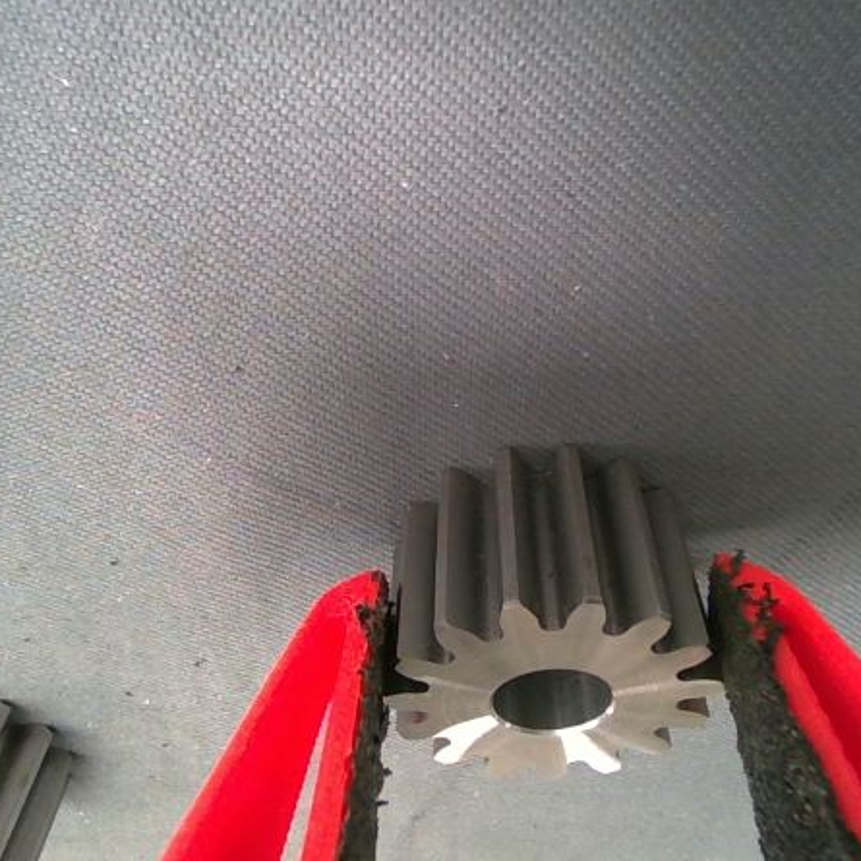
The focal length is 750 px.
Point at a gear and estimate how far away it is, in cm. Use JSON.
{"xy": [554, 623], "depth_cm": 7.9}
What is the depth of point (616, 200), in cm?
7.7
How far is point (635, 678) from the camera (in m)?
0.09
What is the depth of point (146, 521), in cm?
10.4
